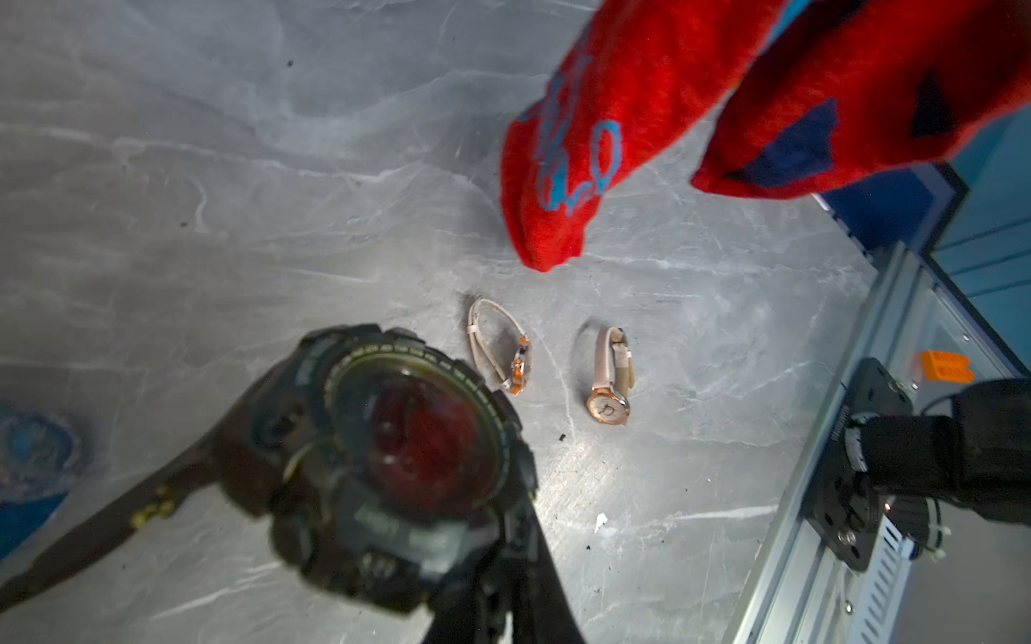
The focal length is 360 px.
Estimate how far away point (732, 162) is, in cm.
16.0
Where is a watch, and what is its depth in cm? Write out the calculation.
Pixel: (614, 363)
Edges: (606, 423), (619, 328)
Span in the image = √((619 - 606)² + (423 - 328)²) = 96 px
Actual span ≈ 7.0 cm
Depth = focal length · actual span / span in the image = 360 · 7.0 / 96 = 26.2 cm
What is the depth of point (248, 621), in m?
0.186
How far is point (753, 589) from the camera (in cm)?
28.2
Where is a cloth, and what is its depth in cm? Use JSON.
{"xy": [882, 79], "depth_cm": 12.1}
